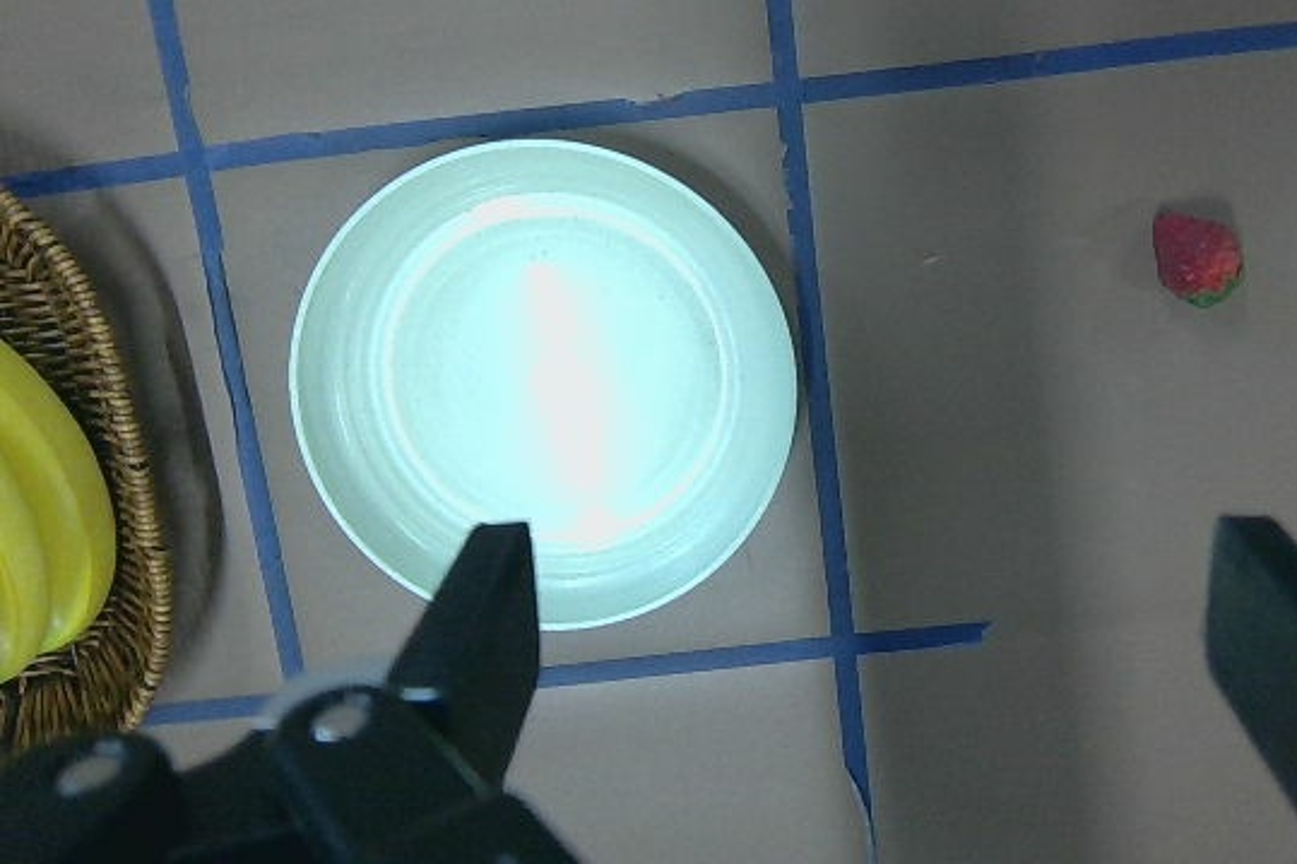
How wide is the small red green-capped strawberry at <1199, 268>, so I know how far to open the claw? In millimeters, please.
31

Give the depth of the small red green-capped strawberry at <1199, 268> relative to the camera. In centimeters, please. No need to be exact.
43

